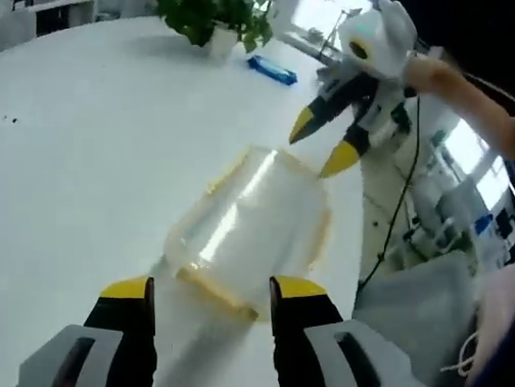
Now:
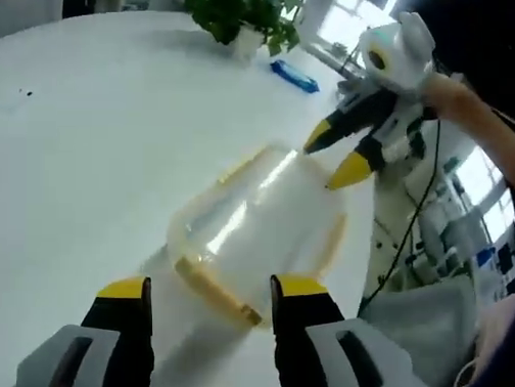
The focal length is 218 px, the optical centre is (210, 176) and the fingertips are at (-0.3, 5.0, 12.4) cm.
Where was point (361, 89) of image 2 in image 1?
[340, 74]
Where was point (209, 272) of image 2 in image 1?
[206, 278]
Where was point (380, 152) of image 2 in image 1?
[367, 138]
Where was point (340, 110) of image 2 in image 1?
[321, 96]
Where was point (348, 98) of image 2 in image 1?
[328, 84]
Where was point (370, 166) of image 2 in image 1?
[358, 153]
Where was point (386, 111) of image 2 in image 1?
[368, 95]
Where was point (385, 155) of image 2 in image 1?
[372, 141]
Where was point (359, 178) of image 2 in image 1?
[348, 165]
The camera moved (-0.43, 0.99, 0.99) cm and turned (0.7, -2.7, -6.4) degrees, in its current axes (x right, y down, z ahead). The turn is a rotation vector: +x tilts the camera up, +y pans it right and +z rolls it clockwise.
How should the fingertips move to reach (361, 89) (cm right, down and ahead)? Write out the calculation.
Match in image 1: (340, 74)
Lens distortion: too large to triangulate
Estimated depth ≈ 19.7 cm
Right of the camera ≈ 17.8 cm
Down from the camera ≈ -10.3 cm
From the fingertips = (right, down, depth) - fingertips = (17.8, -10.3, 19.7) - (-0.3, 5.0, 12.4) = (18.1, -15.3, 7.3) cm
Between the fingers? no
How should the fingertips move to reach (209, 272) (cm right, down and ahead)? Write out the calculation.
Match in image 1: (206, 278)
Lens distortion: small
With the camera's turn undone = (206, 278) rotated by (-0.7, 2.7, 6.4) degrees = (205, 281)
Disparity in y = 281 - 272 = 9 px, too small to triangulate
Estimated depth ≈ 12.9 cm
Right of the camera ≈ -0.1 cm
Down from the camera ≈ 6.1 cm
From the fingertips = (right, down, depth) - fingertips = (-0.1, 6.1, 12.9) - (-0.3, 5.0, 12.4) = (0.2, 1.1, 0.5) cm
Between the fingers? maybe
